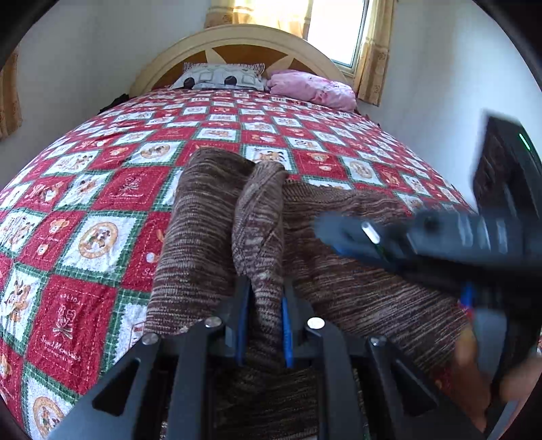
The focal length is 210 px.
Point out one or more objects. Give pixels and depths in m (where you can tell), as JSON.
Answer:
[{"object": "pink pillow", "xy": [312, 88], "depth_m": 1.022}, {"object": "curved wooden headboard", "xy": [237, 37]}, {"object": "brown knitted sweater", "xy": [359, 291], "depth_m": 0.147}, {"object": "patterned pillow", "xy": [220, 76], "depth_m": 1.016}]

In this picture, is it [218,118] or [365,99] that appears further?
[365,99]

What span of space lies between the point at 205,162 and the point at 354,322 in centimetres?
18.5

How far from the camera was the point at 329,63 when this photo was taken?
1173 mm

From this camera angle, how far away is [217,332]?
0.226ft

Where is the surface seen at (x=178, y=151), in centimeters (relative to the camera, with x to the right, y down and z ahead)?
(-14.3, -13.0, 30.1)

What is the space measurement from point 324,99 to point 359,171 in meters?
0.982

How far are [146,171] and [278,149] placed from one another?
0.754 feet

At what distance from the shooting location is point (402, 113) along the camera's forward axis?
1.496 metres

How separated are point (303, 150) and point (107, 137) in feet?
1.499

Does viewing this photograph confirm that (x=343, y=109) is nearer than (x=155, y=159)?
No

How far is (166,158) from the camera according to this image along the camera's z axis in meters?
0.283

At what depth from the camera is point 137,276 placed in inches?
5.73

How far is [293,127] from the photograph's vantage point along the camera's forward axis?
0.521 metres

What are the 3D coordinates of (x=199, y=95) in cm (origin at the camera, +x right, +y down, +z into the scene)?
(-32.1, -66.0, 81.7)

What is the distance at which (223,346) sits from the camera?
6.4 centimetres

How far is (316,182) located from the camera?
0.978 ft
